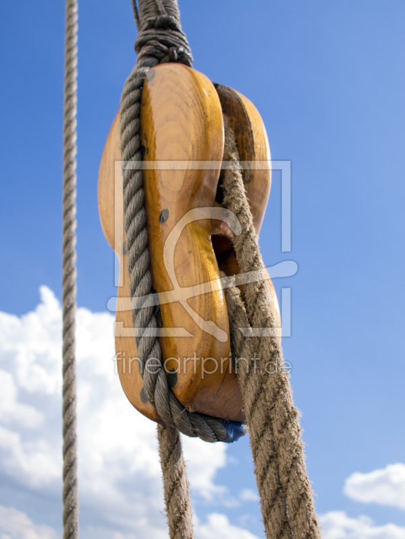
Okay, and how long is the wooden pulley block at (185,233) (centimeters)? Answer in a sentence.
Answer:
I make the wooden pulley block at (185,233) about 30.0 centimeters.
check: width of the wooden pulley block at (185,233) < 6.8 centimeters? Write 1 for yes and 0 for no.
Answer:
0
